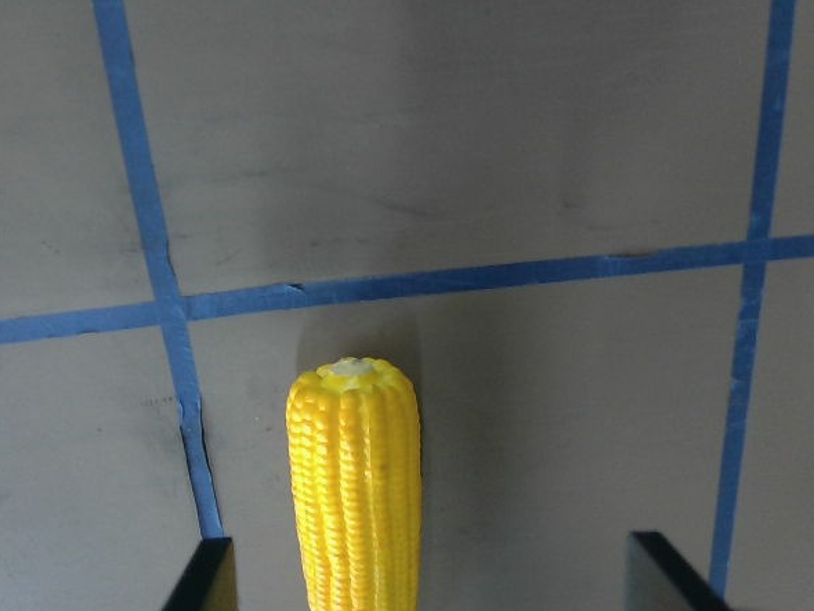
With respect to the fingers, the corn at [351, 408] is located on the left.
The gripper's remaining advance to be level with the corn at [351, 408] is 6.6cm.
